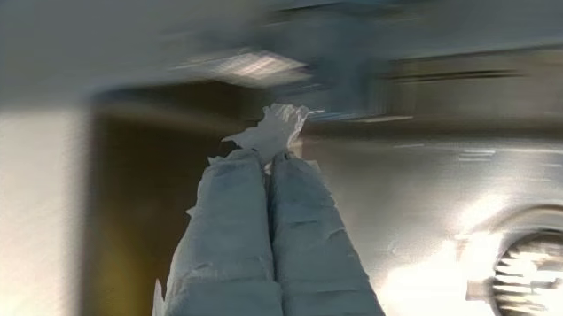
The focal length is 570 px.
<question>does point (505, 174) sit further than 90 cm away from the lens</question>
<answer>no</answer>
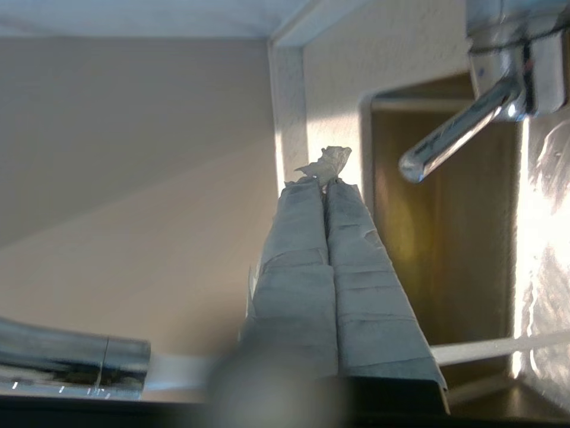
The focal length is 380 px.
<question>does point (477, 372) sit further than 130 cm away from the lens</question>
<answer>no</answer>
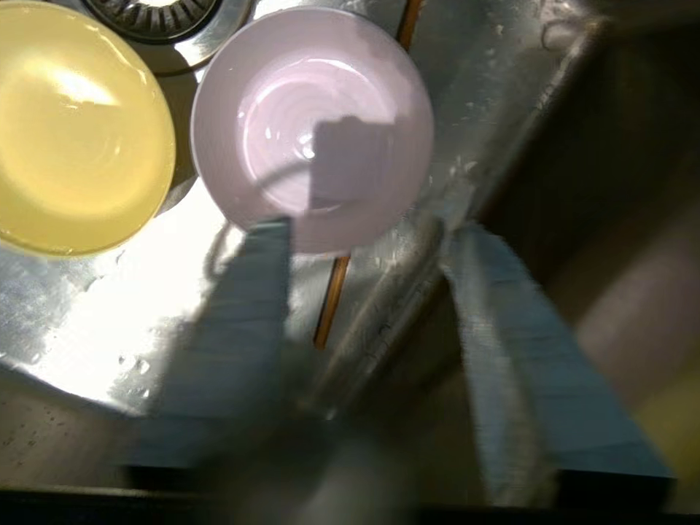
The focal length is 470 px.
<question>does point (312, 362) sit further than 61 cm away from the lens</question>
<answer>no</answer>
